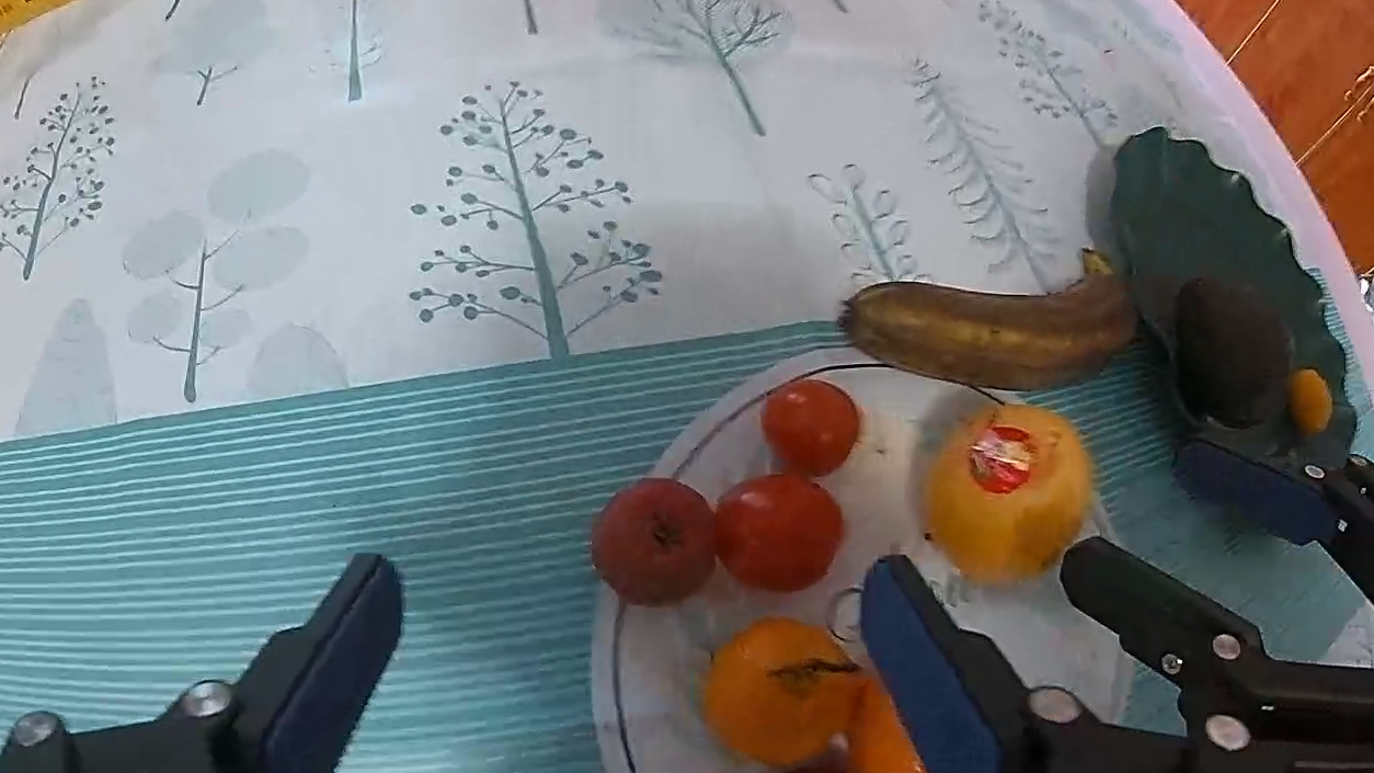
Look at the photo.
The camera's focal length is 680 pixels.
The Euclidean distance from the round dark brown fruit located at (x=654, y=555) to the small orange fruit located at (x=781, y=689) measures 2 in.
The depth at the small orange fruit located at (x=781, y=689) is 6 in.
